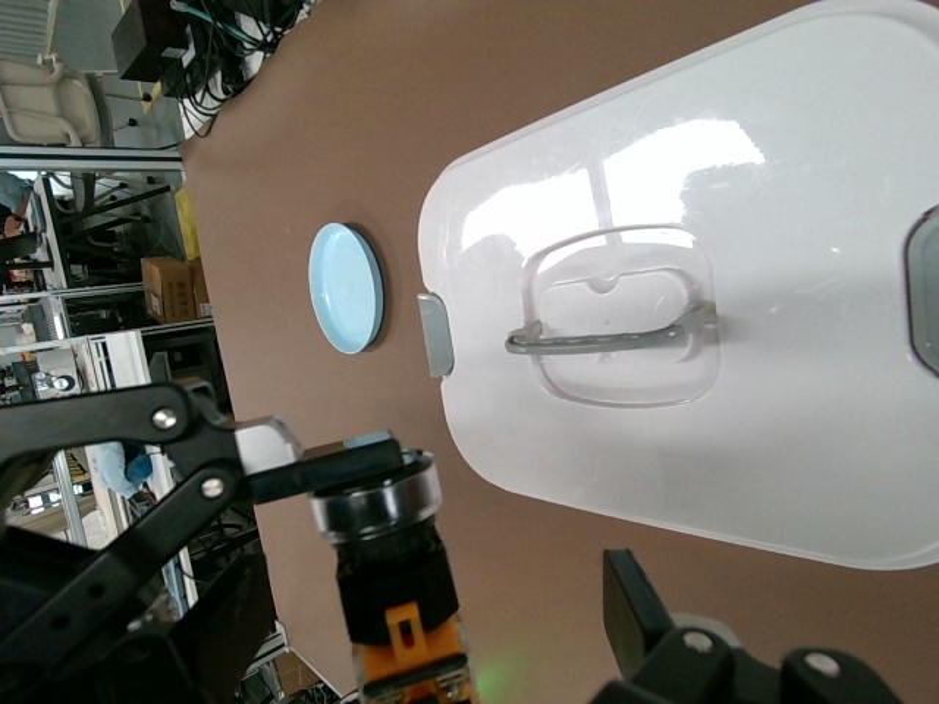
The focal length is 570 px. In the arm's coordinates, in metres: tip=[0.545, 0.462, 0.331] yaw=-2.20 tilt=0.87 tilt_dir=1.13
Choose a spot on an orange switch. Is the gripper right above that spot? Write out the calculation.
Orange switch: at (391, 563)
Spot straight below the gripper: (435, 561)
Gap right in the image ~ 0.002 m
Gap up in the image ~ 0.006 m
Image right, in the arm's axes = (cos(yaw), sin(yaw)) = (cos(-2.20), sin(-2.20)) = (-0.589, -0.808)
Image up, in the arm's axes = (-sin(yaw), cos(yaw)) = (0.808, -0.589)
Move = gap right * image right + gap up * image up = 0.002 * (-0.589, -0.808) + 0.006 * (0.808, -0.589) = (0.004, -0.005) m
New position = tip + move = (0.545, 0.462) + (0.004, -0.005) = (0.549, 0.457) m
Distance to move = sqrt(0.004**2 + (-0.005)**2) = 0.006 m
Lined up (within 0.02 m)? 0.006 < 0.02, so yes
